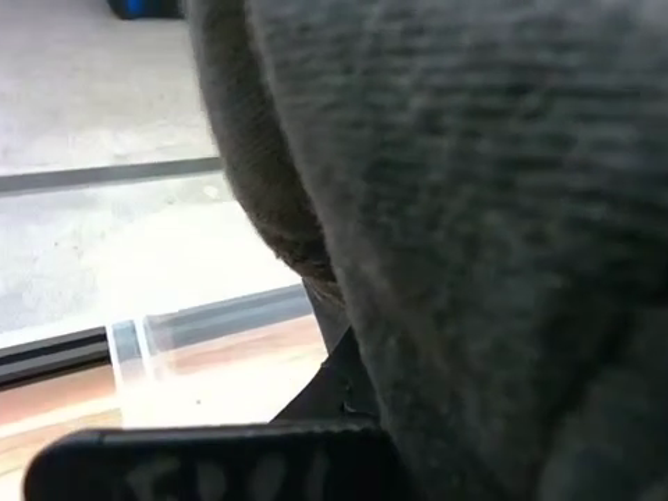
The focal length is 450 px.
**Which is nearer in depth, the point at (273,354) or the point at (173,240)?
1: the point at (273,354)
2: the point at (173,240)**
1

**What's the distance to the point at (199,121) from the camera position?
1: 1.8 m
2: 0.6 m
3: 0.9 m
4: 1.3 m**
1

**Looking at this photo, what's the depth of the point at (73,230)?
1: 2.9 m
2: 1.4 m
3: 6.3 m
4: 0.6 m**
2

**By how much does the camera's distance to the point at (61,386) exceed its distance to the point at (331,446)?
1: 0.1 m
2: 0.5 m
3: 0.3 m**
3

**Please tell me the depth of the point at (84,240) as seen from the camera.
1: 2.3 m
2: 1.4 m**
2

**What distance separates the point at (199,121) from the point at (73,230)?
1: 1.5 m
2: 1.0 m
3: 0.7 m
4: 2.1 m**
3

